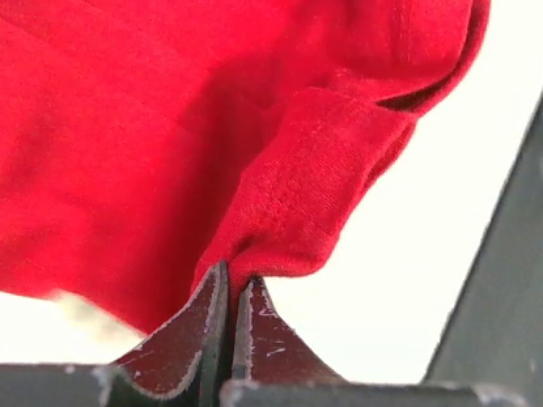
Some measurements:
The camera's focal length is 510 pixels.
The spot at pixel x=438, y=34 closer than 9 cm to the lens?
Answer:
No.
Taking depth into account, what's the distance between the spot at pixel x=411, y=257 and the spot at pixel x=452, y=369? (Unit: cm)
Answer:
6.5
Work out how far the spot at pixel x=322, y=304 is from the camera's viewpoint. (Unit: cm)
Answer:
24.5
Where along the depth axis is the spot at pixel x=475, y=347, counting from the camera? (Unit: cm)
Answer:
27.7
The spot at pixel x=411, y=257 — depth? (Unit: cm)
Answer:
26.6
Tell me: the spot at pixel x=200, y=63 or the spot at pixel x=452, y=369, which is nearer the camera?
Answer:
spot at pixel x=200, y=63
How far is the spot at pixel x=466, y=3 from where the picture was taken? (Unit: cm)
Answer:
16.4
